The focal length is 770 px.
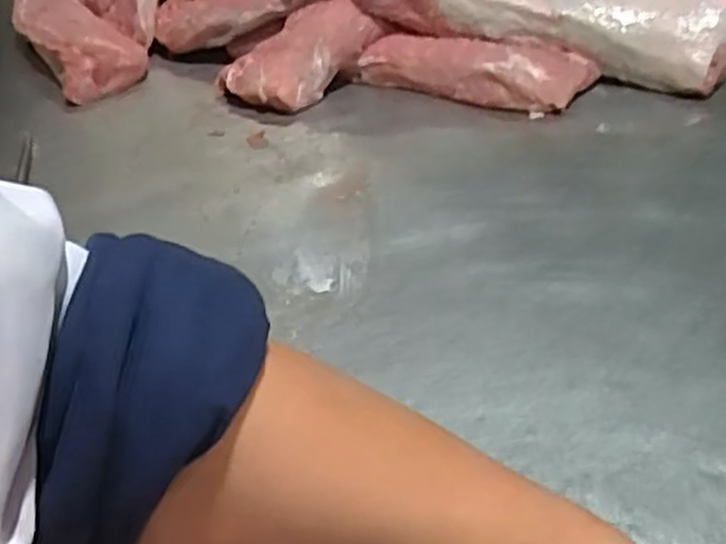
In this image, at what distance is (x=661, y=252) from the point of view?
0.785 metres

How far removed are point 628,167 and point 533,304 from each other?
11.96 inches

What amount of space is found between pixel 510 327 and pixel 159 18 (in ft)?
2.730

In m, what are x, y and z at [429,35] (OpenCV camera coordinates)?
(0.097, -0.346, 1.129)

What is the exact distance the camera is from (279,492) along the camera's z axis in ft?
0.834

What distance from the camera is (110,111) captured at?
115.1 centimetres

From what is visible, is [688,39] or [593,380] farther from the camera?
[688,39]

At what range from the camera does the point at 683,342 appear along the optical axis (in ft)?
2.199

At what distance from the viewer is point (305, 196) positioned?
35.35 inches

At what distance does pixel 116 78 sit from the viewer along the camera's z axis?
1157 mm

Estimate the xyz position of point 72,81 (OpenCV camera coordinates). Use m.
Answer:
(-0.435, -0.285, 1.152)

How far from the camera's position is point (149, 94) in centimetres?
117.9

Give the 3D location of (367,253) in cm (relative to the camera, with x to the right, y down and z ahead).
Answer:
(0.5, -1.9, 79.4)

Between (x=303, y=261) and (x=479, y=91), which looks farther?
(x=479, y=91)

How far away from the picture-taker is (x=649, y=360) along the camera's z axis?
2.151 ft

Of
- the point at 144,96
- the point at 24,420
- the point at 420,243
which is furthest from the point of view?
the point at 144,96

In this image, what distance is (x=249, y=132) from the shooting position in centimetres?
104.6

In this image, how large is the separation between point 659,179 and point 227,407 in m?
0.781

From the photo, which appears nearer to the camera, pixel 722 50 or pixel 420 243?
pixel 420 243

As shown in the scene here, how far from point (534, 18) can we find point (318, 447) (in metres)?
0.944

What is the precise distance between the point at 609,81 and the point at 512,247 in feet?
1.393

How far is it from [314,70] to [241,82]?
112 millimetres

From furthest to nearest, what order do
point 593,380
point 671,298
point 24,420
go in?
point 671,298 → point 593,380 → point 24,420
